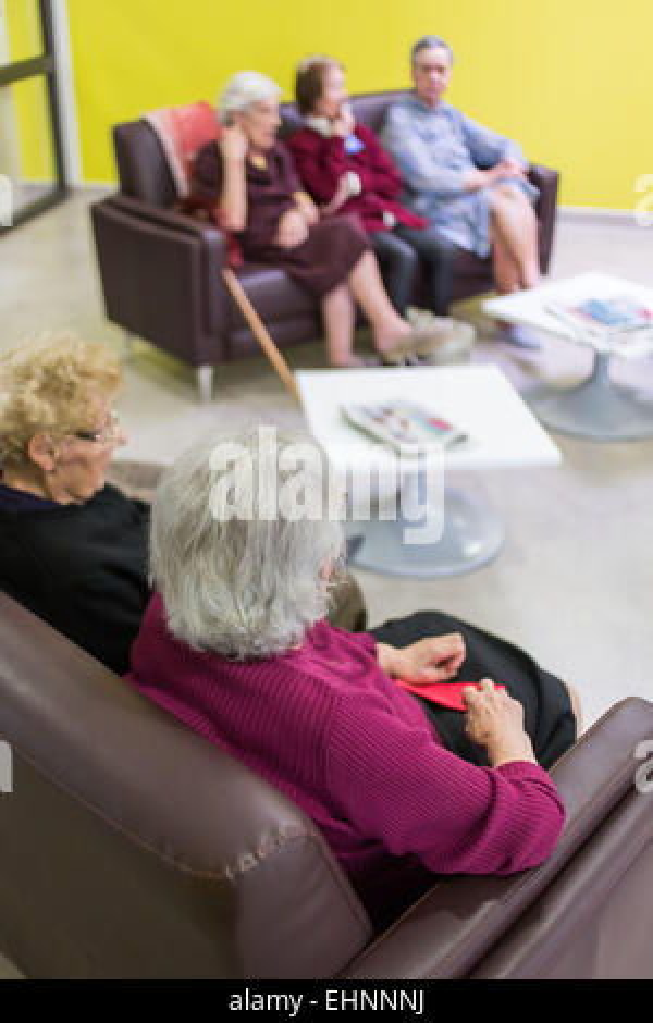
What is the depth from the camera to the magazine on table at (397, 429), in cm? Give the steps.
Opposite edges: (341, 409), (468, 439)
Real size across the view ≈ 33.8 cm
Size in pixels = √((468 - 341)² + (439 - 409)²) = 130 px
Focal length ≈ 1000 px
Depth = focal length · real size / size in pixels = 1000 · 33.8 / 130 = 260.0 cm
